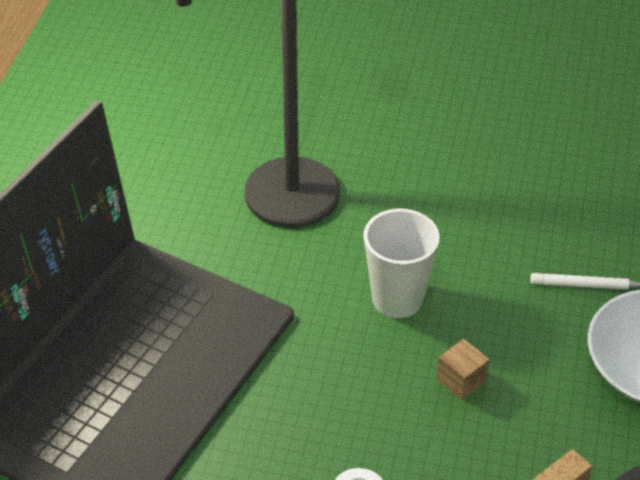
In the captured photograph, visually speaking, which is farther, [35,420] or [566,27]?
[566,27]

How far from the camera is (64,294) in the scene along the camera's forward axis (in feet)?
4.88

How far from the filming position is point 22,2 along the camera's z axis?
9.466ft

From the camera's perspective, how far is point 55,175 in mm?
1409

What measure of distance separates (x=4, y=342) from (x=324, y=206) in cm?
40.3

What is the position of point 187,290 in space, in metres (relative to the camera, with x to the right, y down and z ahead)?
(-0.144, 0.055, 1.522)

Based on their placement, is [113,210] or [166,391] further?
[113,210]

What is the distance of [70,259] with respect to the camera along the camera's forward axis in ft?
4.85

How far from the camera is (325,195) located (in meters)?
1.62

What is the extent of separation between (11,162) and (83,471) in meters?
0.47

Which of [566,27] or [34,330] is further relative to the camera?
[566,27]

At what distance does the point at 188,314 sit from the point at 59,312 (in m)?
0.14

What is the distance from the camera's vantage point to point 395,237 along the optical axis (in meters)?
1.51

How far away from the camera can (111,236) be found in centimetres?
153.4

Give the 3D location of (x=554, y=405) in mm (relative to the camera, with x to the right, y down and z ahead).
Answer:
(240, 169, 1433)

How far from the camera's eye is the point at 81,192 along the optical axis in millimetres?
1458

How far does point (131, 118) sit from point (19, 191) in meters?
0.39
